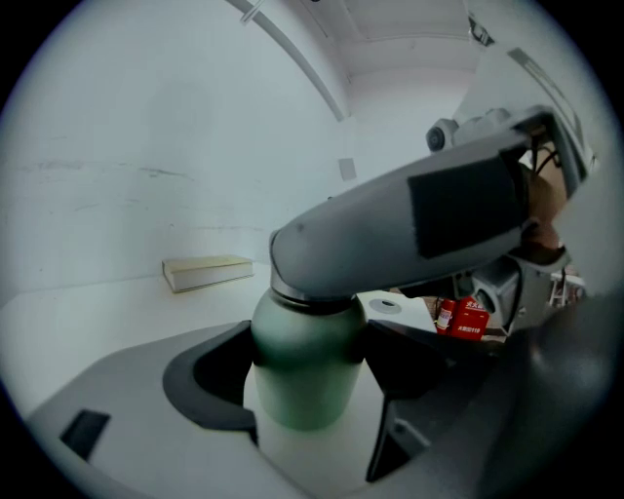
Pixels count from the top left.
how far away is the point at (305, 362) from the camera in this shot
(in centimetres)
Answer:
7.5 centimetres.
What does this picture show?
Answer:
It shows a green, rounded object between the dark jaws of a gripper, with a grey mechanical part above it and a book on a white surface nearby.
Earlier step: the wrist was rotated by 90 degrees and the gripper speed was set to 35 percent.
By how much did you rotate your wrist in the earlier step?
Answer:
I rotated my wrist by 90 degrees.
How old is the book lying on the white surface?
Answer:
Can't tell from the photo.
Roughly how far is pixel (349, 300) from pixel (316, 144) in the actual scene? (in centimetres)
Answer:
119.3 centimetres.
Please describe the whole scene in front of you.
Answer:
A fisheye view shows a green, rounded object between dark gripper jaws, with a large grey mechanical part right above it. A book with a yellowish cover lies on a white surface to the left, next to a plain white wall with a few scuff marks. Some red items can be seen in the background on the right.
Which one is farther, camera-wise: pixel (387, 137) or pixel (344, 314)?
Answer:
Pixel (387, 137).
